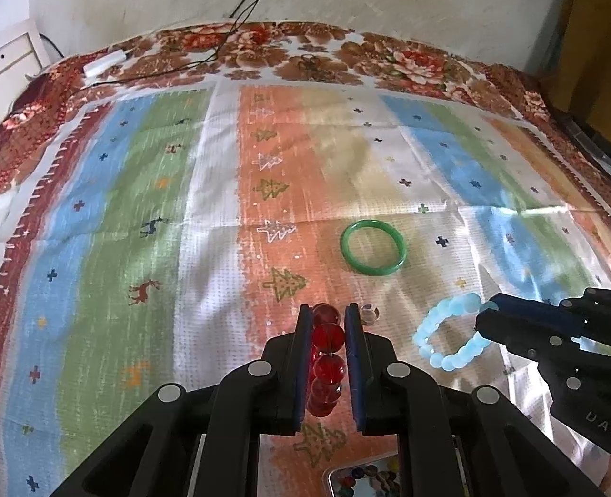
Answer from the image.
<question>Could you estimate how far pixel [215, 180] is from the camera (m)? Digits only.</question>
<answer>0.356</answer>
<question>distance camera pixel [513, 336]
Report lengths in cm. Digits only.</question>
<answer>11.3</answer>
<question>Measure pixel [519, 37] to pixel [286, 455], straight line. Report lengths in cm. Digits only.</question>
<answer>148.7</answer>
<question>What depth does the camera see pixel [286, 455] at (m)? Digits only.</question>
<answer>0.176</answer>
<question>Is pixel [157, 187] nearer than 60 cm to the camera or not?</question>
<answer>yes</answer>
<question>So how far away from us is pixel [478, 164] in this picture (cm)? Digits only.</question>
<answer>46.5</answer>
